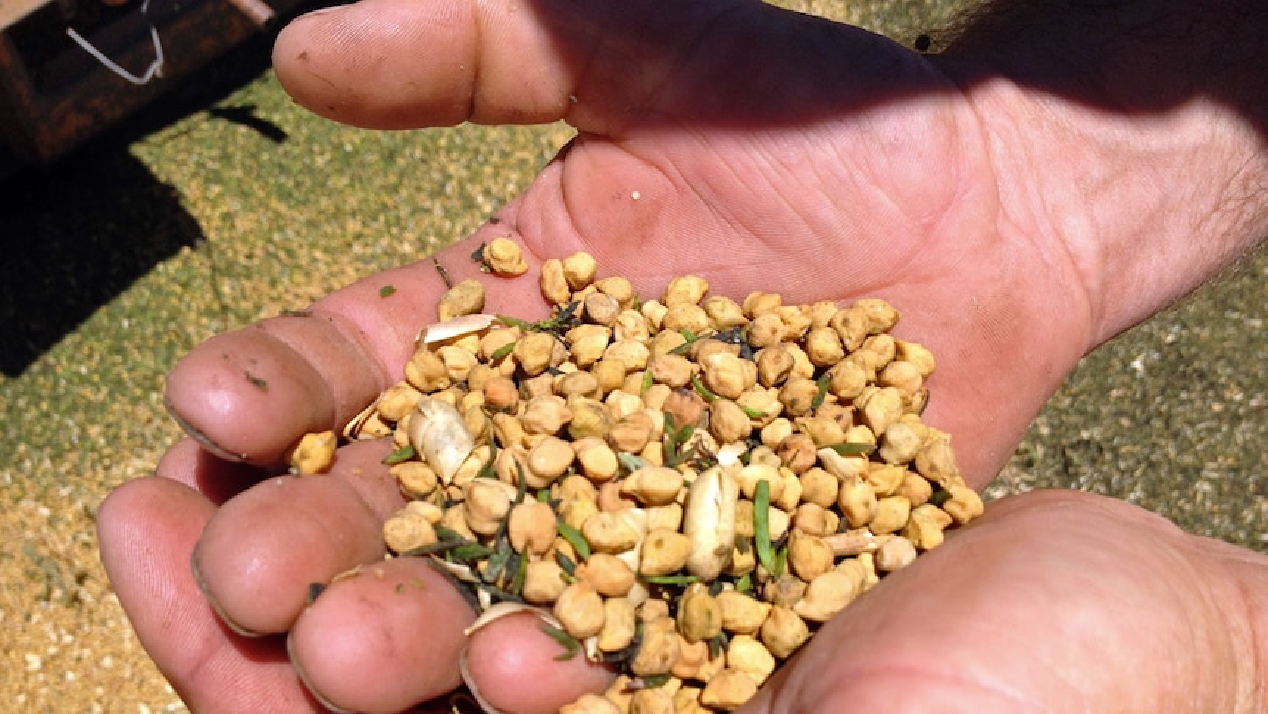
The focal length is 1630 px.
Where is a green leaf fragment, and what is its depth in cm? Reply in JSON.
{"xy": [762, 526], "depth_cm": 28.3}
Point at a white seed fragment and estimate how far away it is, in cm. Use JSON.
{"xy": [711, 521], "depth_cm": 27.7}
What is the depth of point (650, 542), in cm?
27.7
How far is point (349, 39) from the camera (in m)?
0.314
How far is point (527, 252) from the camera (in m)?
0.342
